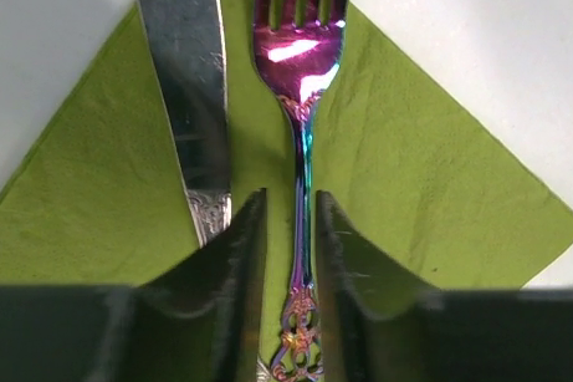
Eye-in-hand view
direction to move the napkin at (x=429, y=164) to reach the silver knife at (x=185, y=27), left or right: left
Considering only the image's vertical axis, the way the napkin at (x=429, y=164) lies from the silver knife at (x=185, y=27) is down.
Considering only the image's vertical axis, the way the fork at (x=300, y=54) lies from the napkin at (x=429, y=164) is up.
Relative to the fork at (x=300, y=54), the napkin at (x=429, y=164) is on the right in the image.
